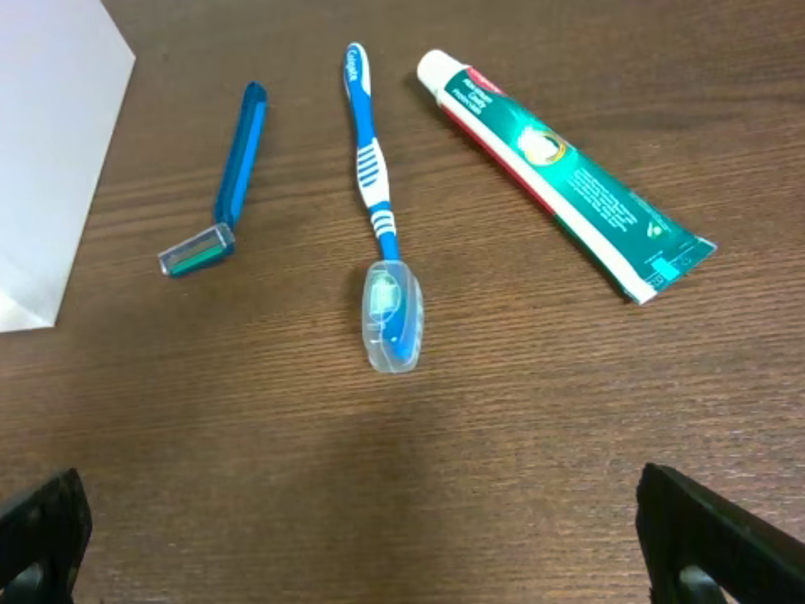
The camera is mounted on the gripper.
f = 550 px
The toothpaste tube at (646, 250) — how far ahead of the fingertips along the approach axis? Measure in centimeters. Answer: Approx. 11.0 centimeters.
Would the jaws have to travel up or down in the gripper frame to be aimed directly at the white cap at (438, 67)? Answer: It's up in the gripper's frame.
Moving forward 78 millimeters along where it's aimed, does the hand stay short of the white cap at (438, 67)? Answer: yes
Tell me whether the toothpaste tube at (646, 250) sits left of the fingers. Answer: no
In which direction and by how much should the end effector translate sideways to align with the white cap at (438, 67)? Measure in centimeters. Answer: Close to 3.9 centimeters to the right.
